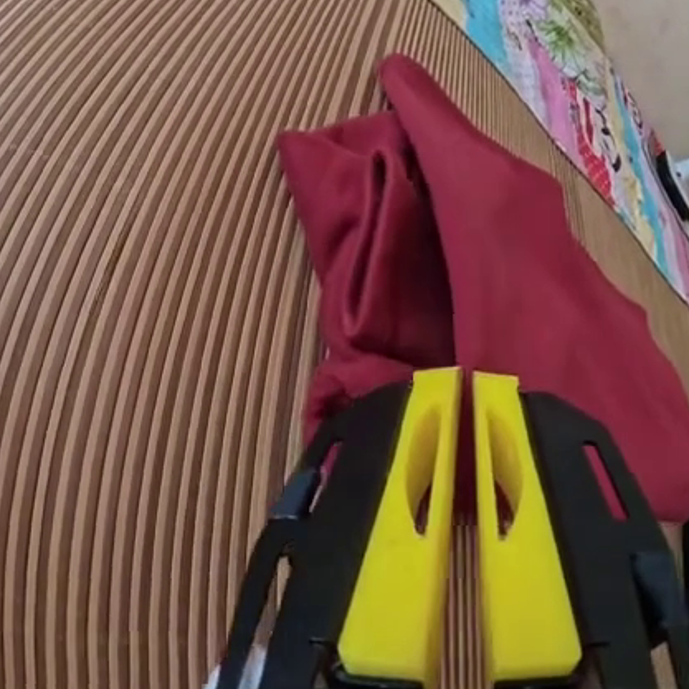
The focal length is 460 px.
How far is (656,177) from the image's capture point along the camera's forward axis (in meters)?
1.09

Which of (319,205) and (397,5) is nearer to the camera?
(319,205)

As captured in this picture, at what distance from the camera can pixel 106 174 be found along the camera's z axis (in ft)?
0.68

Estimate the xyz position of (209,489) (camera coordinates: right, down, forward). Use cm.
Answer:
(-6.1, 6.1, 19.6)

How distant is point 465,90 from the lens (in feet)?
1.52

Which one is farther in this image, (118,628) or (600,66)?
(600,66)

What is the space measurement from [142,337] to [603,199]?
2.511 ft

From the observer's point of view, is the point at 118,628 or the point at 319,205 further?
the point at 319,205

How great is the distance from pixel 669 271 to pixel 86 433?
1110 millimetres

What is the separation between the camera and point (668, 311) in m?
0.77

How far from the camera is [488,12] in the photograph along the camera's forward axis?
611 millimetres

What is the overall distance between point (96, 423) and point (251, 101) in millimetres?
205

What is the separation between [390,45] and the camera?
39.2cm

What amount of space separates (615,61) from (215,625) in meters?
1.60

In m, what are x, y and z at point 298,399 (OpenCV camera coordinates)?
(-0.024, 0.027, 0.235)

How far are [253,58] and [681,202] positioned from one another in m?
1.42

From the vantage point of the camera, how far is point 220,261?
0.23 m

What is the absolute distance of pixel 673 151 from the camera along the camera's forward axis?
132.3 cm

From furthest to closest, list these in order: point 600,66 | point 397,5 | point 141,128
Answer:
point 600,66, point 397,5, point 141,128

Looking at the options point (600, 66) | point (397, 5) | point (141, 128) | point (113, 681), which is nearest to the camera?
point (113, 681)

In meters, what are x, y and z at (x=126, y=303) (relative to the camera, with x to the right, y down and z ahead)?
(-0.097, -0.019, 0.200)

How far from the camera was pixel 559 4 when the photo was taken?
79.1 cm

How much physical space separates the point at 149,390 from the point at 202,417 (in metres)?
0.03
